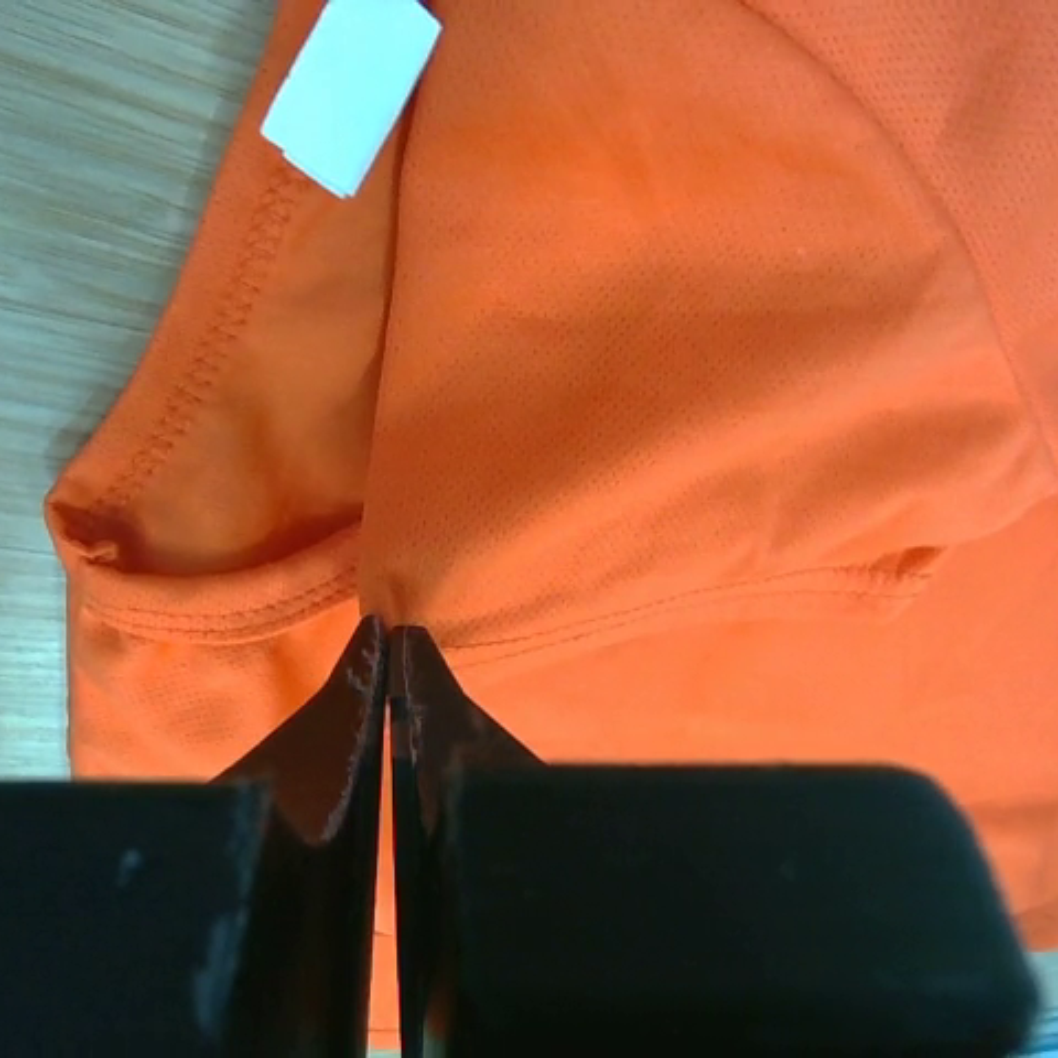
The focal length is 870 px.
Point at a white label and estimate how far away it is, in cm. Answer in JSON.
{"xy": [353, 76], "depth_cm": 12.3}
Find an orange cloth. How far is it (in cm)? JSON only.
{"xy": [682, 384], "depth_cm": 15.6}
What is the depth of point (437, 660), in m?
0.124
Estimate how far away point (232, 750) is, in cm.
18.9
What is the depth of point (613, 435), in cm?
15.6
